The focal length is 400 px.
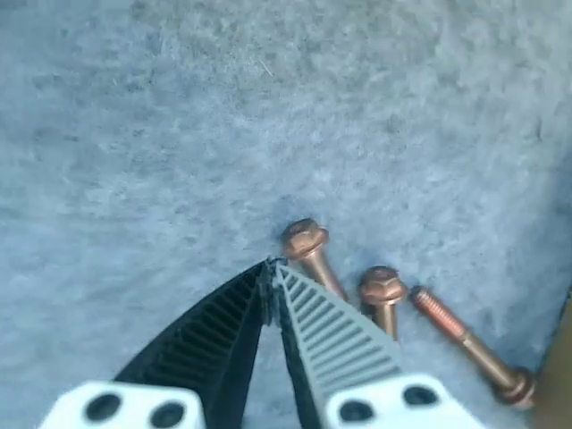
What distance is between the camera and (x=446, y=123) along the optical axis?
0.169 metres

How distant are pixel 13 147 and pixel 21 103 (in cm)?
1.7

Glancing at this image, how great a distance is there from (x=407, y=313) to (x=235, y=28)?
140mm

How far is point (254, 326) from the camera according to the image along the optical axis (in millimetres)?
109

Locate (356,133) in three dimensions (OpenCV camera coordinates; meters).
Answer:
(0.029, -0.033, 0.166)

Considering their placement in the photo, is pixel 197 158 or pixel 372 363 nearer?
pixel 372 363

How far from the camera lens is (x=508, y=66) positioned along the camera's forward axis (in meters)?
0.167

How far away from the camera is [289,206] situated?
16.8cm

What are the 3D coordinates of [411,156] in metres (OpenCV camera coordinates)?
(0.053, -0.024, 0.170)

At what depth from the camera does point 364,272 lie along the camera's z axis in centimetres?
17.6

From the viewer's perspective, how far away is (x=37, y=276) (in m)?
0.163

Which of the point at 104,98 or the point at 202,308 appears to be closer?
the point at 202,308

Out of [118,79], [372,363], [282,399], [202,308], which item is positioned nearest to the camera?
[372,363]

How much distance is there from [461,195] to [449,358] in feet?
0.250

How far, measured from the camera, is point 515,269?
0.182 meters

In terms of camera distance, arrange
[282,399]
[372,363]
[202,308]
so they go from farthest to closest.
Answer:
[282,399]
[202,308]
[372,363]

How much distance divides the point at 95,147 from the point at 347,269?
114 millimetres

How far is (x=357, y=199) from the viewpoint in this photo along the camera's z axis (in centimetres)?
17.0

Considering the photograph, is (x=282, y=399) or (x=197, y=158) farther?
(x=282, y=399)

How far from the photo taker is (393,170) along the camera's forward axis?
170 millimetres

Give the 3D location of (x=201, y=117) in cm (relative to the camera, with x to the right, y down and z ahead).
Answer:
(-3.3, -3.8, 15.9)

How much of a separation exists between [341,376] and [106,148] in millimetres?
127

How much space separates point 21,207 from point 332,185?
0.406 feet
